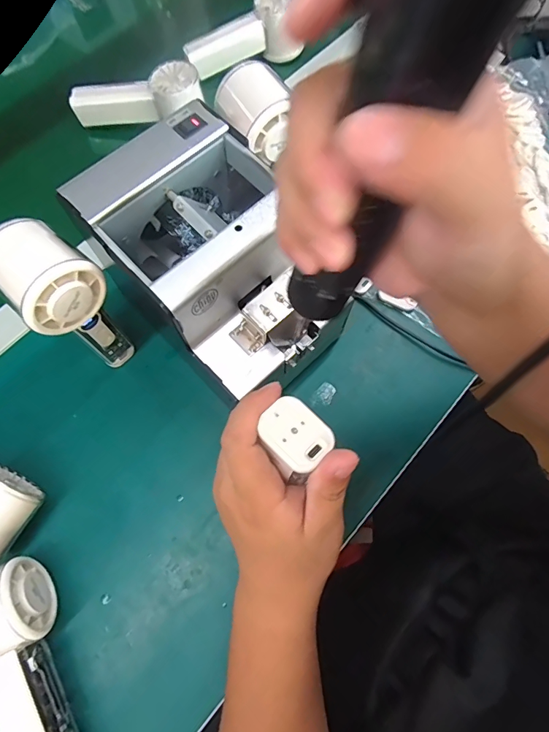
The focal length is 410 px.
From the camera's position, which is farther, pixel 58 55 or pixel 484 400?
pixel 58 55

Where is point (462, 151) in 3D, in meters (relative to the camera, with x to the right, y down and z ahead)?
(0.051, -0.058, 0.112)

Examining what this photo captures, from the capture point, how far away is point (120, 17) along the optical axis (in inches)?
28.68

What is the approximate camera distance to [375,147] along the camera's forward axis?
109 mm

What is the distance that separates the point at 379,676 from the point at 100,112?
608 mm

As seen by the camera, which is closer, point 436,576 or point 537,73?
point 436,576

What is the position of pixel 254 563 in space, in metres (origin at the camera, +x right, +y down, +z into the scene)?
(-0.012, 0.115, 0.240)

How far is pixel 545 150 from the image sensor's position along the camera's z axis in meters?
0.442

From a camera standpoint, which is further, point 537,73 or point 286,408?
point 537,73

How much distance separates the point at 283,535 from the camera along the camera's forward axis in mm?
226

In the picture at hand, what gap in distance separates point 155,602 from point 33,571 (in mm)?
94

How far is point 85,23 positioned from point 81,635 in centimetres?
91.3

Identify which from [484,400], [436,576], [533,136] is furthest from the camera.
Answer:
[533,136]

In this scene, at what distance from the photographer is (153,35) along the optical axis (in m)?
0.769

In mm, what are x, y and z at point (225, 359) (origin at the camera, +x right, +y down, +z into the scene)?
(-36, -5, 309)

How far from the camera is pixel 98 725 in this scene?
29.7 centimetres

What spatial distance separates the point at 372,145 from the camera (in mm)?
109

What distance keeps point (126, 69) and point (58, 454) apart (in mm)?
782

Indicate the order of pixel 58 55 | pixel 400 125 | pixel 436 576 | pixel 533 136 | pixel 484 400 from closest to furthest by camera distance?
pixel 400 125 < pixel 484 400 < pixel 436 576 < pixel 533 136 < pixel 58 55

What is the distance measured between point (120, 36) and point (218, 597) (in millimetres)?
921

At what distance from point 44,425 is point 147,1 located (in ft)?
2.546

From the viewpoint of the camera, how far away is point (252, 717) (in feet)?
0.800

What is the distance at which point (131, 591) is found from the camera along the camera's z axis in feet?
1.075
